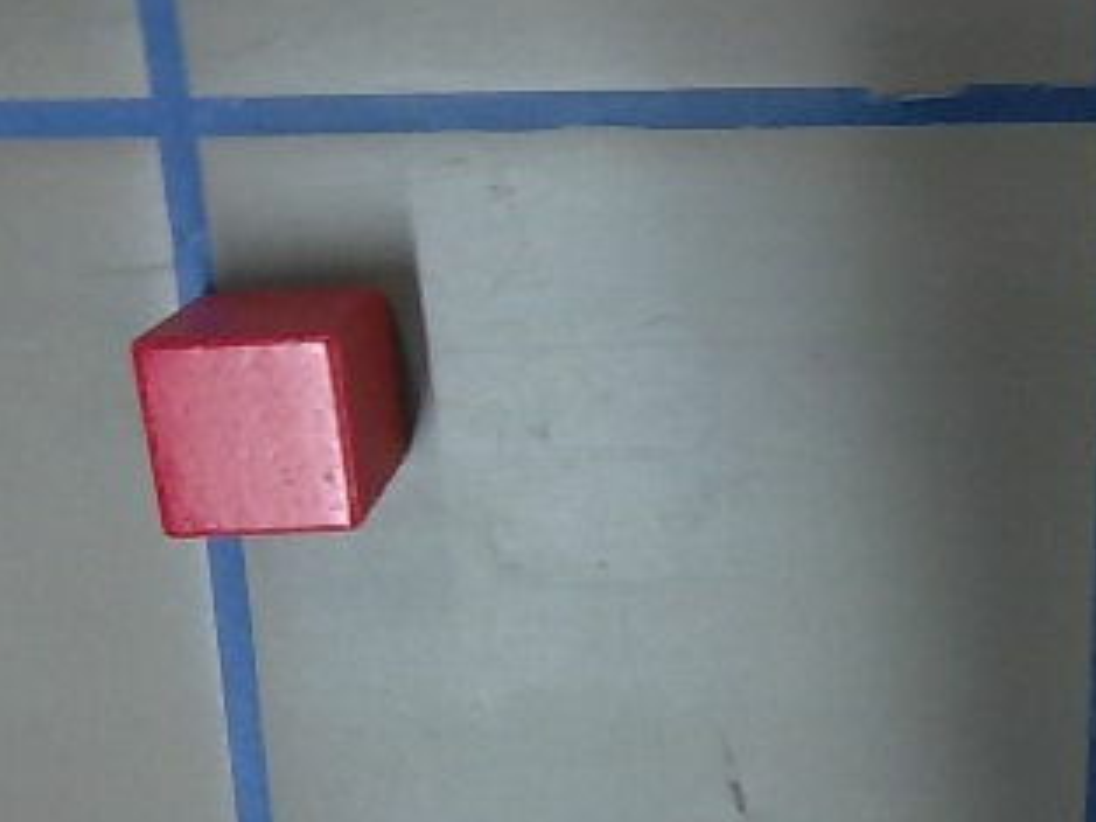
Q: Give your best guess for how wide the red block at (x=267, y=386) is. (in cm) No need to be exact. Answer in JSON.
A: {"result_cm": 6}
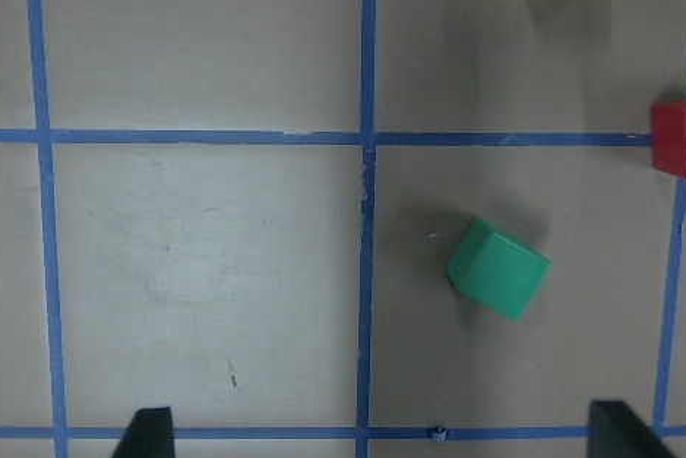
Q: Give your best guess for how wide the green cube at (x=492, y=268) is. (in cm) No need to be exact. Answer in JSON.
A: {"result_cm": 6}
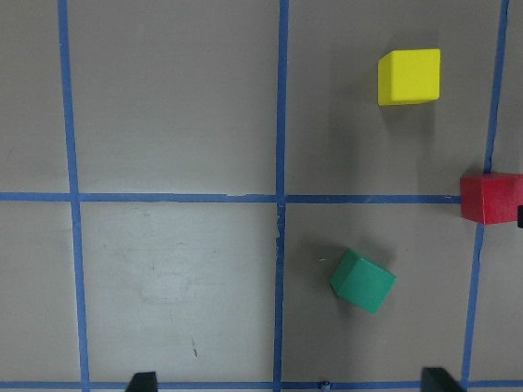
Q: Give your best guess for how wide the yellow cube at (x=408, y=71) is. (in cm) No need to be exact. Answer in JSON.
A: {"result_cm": 6}
